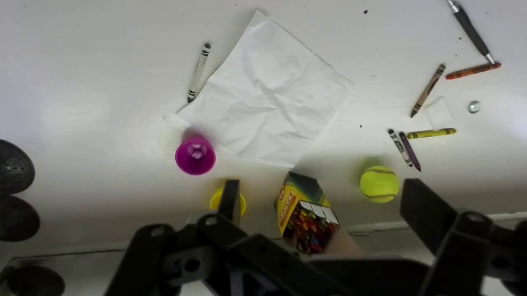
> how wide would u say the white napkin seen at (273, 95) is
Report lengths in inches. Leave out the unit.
7.7
